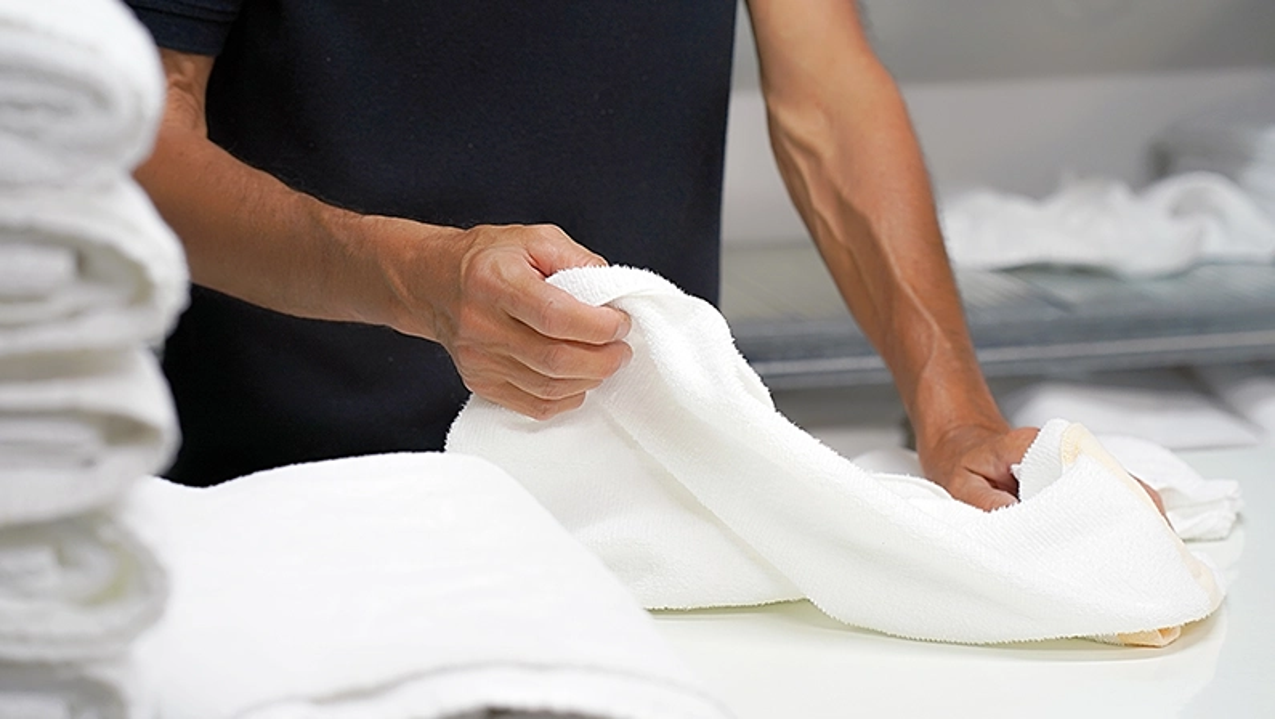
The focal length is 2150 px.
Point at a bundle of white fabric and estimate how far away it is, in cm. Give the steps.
Position in the image: (820, 512)
Edge pixels: (473, 403), (1211, 609)
Apparent size = √((1211 - 473)² + (609 - 403)²) = 766 px
True size ≈ 44.0 cm
Distance = focal length × true size / apparent size = 2150 × 44.0 / 766 = 123.5 cm
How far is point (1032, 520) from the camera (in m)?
1.251
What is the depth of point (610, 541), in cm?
125.6
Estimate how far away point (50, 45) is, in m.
0.815
